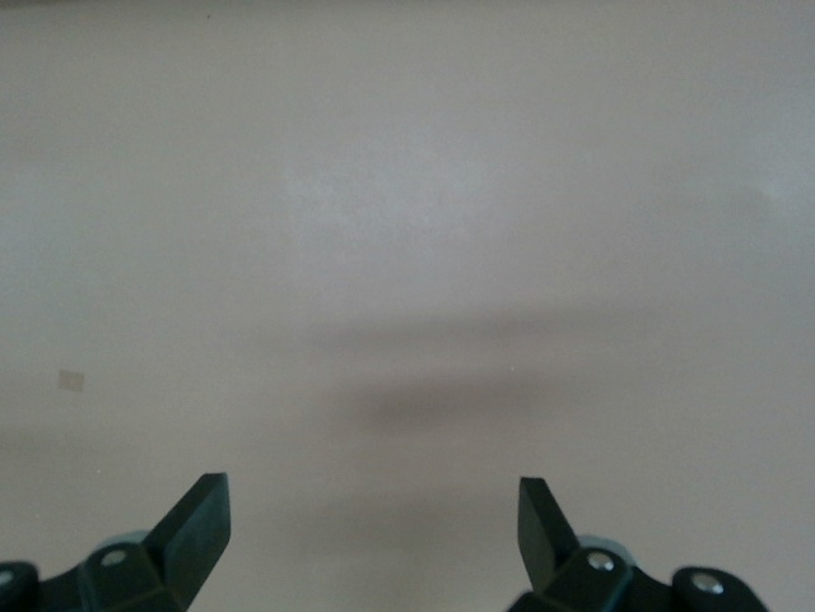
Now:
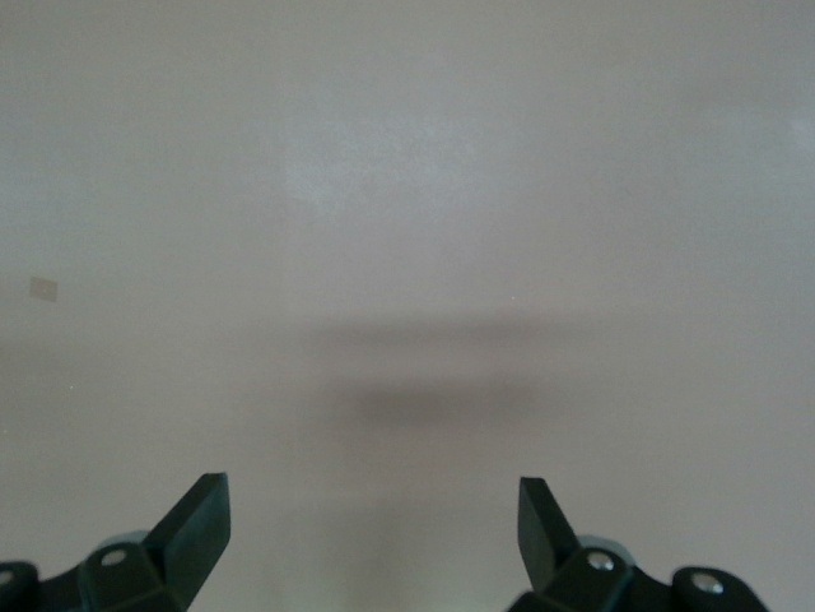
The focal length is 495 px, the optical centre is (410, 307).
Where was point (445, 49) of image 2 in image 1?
[436, 143]
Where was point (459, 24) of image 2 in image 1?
[448, 121]
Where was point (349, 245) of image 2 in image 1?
[355, 327]
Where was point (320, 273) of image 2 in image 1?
[329, 355]
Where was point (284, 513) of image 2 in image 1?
[304, 583]
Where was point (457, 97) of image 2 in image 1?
[450, 186]
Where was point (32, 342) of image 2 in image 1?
[62, 431]
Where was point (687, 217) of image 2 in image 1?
[674, 285]
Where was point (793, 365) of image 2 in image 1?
[789, 419]
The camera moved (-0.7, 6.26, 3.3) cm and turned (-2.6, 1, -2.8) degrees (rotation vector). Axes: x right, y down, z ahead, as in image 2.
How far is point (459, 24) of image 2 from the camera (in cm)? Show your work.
In image 1: (448, 121)
Lens distortion: small
With the camera's turn undone = (448, 121) rotated by (2.6, -1, 2.8) degrees = (450, 97)
Parallax in y = 97 - 24 = 73 px
Pixels from centre = 97 - 307 = -210 px
Depth = (focal length * move down - pixels from centre * move ahead) / parallax = (495 * 6.26 - (-210) * 3.3) / 73 = (3098.7 - (-693)) / 73 = 3791.7 / 73 = 51.9 cm
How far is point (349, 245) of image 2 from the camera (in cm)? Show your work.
In image 1: (355, 327)
Lens distortion: small
With the camera's turn undone = (355, 327) rotated by (2.6, -1, 2.8) degrees = (346, 302)
Parallax in y = 302 - 245 = 57 px
Pixels from centre = 302 - 307 = -5 px
Depth = (focal length * move down - pixels from centre * move ahead) / parallax = (495 * 6.26 - (-5) * 3.3) / 57 = (3098.7 - (-16.5)) / 57 = 3115.2 / 57 = 54.7 cm
